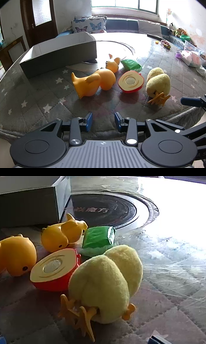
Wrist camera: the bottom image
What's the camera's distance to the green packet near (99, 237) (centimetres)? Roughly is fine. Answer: Close to 27 cm.
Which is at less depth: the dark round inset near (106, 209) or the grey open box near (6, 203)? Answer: The grey open box is closest.
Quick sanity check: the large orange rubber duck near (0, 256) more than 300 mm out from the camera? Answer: No.
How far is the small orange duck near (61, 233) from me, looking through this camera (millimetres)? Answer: 281 mm from the camera.
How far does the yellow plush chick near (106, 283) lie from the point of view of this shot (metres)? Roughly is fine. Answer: Maybe 0.16 m.
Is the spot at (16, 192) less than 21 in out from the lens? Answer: Yes.
